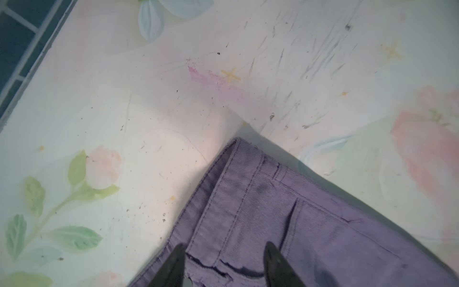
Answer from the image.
gripper pushed 12 cm where it points... still short of the cloth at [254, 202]?
No.
How far does the cloth sit to either side of the jaws?
Right by 3.2 cm.
